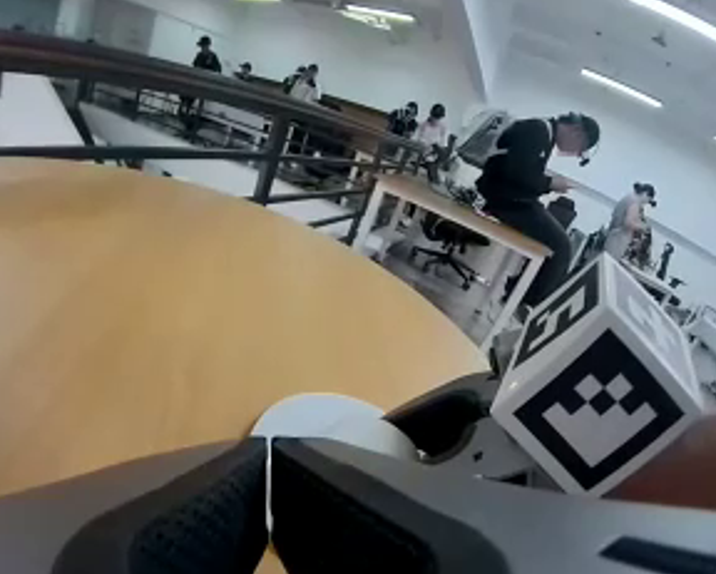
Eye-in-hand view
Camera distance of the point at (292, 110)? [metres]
1.284 metres.

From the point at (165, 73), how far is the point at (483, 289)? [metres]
3.302 metres.

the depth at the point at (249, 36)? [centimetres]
544.4 centimetres.

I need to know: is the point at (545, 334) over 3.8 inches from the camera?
Yes.

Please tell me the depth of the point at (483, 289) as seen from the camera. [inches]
139.8 inches.

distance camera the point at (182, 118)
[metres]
4.634 metres.

